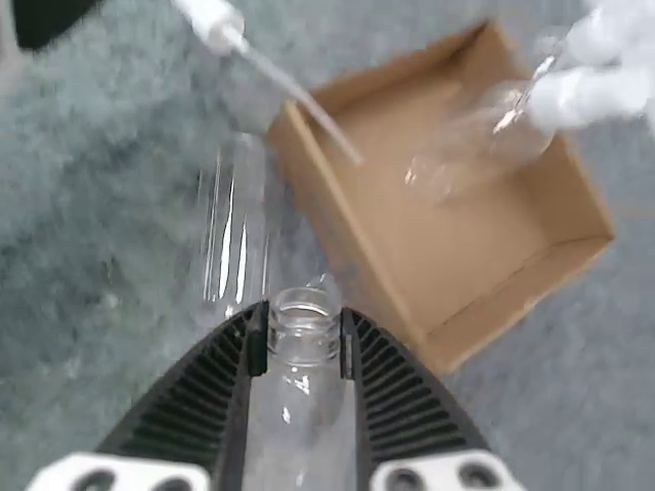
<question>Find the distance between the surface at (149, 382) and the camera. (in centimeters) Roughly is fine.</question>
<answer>22 cm.</answer>
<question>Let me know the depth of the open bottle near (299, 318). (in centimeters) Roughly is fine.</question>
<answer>12 cm.</answer>
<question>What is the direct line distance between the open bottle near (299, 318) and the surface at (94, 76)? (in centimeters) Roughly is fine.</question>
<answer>20 cm.</answer>
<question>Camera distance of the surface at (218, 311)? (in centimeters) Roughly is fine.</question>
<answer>24 cm.</answer>
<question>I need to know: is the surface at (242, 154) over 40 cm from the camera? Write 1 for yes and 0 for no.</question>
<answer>0</answer>
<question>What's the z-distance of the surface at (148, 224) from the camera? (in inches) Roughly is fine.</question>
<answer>9 in.</answer>
